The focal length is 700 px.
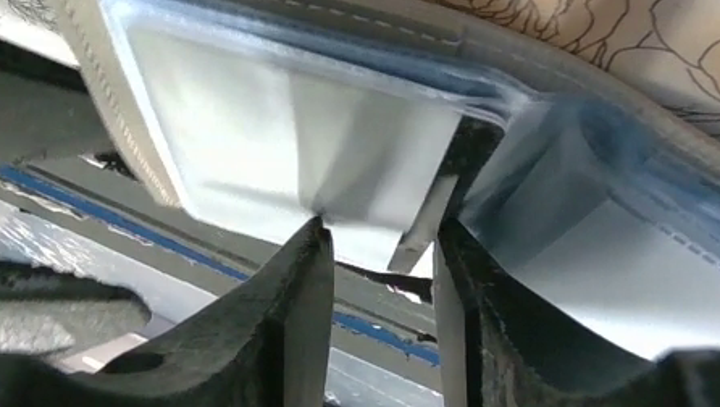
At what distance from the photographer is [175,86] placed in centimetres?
11.1

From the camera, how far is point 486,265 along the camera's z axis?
11.2cm

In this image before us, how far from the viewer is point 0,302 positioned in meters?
0.109

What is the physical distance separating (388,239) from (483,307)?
52mm

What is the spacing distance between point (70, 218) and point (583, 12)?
0.284 metres

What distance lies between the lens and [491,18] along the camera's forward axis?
8.8cm

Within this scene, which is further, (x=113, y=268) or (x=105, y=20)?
(x=113, y=268)

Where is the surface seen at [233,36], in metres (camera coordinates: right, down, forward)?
(-0.017, -0.023, 0.096)

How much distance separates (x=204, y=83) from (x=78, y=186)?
0.593 ft

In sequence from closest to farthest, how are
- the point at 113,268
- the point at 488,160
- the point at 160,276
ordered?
the point at 488,160 < the point at 160,276 < the point at 113,268

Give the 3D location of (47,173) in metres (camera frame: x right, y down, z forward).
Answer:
(-0.119, -0.012, 0.269)

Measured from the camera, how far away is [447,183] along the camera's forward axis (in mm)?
116

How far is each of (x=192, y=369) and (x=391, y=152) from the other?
5.2cm

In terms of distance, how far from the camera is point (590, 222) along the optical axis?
0.357ft

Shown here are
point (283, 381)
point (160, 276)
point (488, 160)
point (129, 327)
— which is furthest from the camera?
point (160, 276)

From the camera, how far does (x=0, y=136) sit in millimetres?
133

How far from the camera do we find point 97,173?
0.239 m

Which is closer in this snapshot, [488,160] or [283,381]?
[283,381]

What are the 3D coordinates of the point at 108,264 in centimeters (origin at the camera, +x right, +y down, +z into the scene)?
(-13.0, 3.1, 37.1)

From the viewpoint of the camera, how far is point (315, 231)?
5.22 inches
